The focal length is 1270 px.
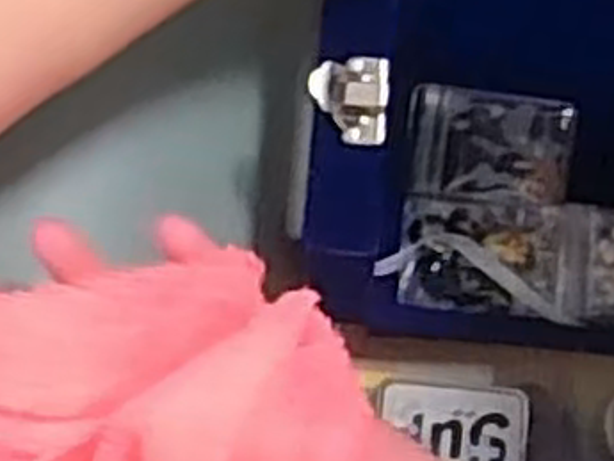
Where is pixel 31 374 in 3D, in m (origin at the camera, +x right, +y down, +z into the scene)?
(-0.062, 0.032, 0.287)

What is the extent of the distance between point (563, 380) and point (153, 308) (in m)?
0.266

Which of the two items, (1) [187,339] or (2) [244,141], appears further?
(2) [244,141]

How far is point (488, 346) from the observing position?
523 mm

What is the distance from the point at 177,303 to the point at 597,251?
26.8 centimetres

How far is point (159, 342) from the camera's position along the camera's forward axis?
0.975ft

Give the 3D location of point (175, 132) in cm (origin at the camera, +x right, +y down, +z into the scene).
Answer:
(-4.0, -3.0, 38.4)

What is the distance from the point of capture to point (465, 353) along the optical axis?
0.523 metres

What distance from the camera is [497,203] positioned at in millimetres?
530

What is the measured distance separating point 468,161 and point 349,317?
0.087 meters

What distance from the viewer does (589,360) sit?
20.62 inches

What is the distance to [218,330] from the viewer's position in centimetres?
29.9

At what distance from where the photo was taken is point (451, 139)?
0.543 metres

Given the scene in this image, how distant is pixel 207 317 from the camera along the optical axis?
301mm

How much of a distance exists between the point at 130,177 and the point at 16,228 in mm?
37

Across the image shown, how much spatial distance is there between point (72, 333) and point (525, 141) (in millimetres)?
293

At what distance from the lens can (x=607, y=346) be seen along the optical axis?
518 millimetres

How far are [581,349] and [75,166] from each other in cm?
24.4

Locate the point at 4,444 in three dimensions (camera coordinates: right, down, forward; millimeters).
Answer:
(-67, 47, 284)
